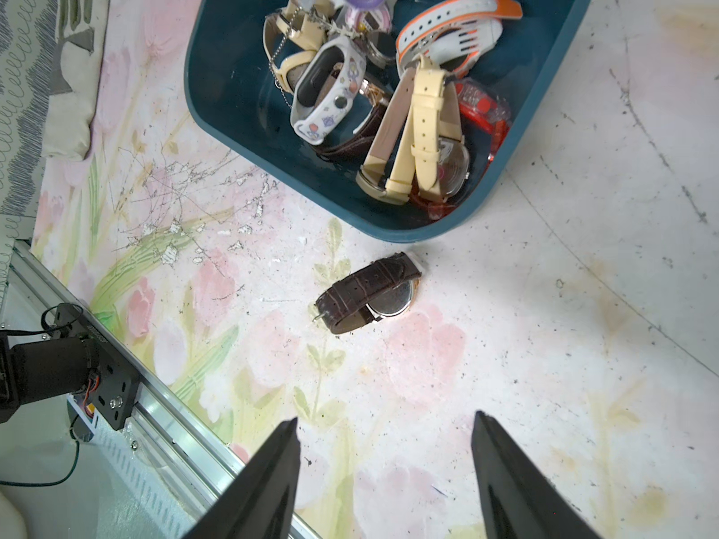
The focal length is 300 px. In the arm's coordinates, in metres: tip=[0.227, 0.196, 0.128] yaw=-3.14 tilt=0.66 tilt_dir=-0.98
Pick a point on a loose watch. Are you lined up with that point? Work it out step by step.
Loose watch: pixel (366, 290)
Where the gripper would land, going straight down: (454, 359)
Gap right in the image ≈ -0.039 m
Gap up in the image ≈ 0.042 m
Image right, in the arm's axes = (cos(yaw), sin(yaw)) = (cos(-3.14), sin(-3.14)) = (-1.000, -0.002)
Image up, in the arm's axes = (-sin(yaw), cos(yaw)) = (0.002, -1.000)
Move = gap right · image right + gap up · image up = -0.039 · (-1.000, -0.002) + 0.042 · (0.002, -1.000) = (0.039, -0.042) m
Goal = tip + move = (0.227, 0.196) + (0.039, -0.042) = (0.266, 0.154) m
Distance to move = √(0.039² + (-0.042)²) = 0.057 m
Lined up (within 0.02 m)? 0.057 ≥ 0.02, so no
